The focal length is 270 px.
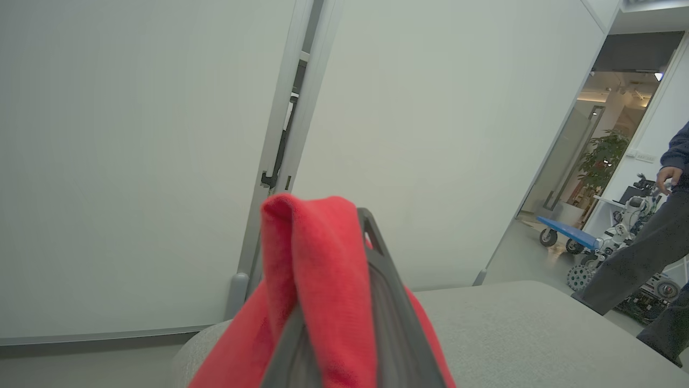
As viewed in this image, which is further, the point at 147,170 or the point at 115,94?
the point at 147,170

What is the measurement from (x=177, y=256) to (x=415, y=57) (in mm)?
652

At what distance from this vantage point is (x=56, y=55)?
335mm

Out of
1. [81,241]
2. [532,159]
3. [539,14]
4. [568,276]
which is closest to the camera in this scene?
[81,241]

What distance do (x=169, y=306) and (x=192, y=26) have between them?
0.55 metres

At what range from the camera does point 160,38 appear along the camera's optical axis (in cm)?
38.0

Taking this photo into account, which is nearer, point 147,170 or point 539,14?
point 147,170

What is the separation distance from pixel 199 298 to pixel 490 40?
0.91m

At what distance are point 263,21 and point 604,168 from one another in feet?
13.30

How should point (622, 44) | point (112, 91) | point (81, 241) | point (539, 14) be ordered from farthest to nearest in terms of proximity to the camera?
point (622, 44) → point (539, 14) → point (81, 241) → point (112, 91)

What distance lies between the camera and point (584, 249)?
2.51 metres

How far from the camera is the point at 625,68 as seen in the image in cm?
262.1

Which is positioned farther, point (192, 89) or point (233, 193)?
point (233, 193)

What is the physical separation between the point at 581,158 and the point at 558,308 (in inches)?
143.73

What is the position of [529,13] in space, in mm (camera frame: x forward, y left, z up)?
(643, -467, 454)

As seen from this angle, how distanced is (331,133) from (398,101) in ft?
0.57

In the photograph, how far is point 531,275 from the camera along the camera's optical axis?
70.62 inches

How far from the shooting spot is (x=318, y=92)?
51.9 cm

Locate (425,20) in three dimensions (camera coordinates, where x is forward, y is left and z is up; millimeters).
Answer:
(540, -168, 359)

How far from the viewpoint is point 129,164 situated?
0.43m

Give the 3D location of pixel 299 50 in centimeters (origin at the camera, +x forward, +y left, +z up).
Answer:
(47.6, 8.2, 25.9)

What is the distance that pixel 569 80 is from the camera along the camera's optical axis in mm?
830

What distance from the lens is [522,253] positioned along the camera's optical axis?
219.3cm
